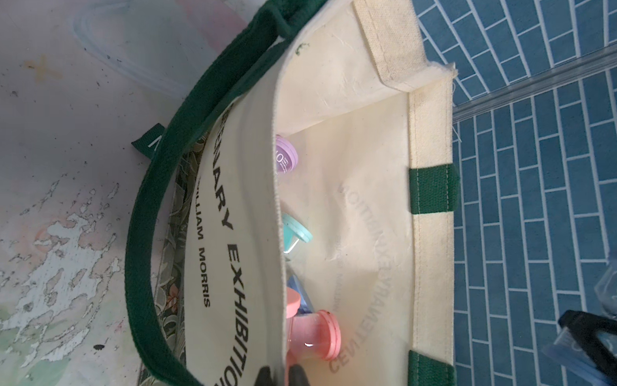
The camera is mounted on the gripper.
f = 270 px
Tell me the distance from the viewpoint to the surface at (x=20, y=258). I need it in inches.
It's roughly 7.3 inches from the lens.
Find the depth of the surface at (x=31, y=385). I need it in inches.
7.0 inches.
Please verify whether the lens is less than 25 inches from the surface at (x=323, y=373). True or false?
True.
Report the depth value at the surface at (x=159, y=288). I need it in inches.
The surface at (x=159, y=288) sits about 9.6 inches away.
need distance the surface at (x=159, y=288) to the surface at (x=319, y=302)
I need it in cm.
Looks like 17.1 centimeters.
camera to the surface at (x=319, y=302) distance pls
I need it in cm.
Roughly 29.9 centimeters from the viewpoint.
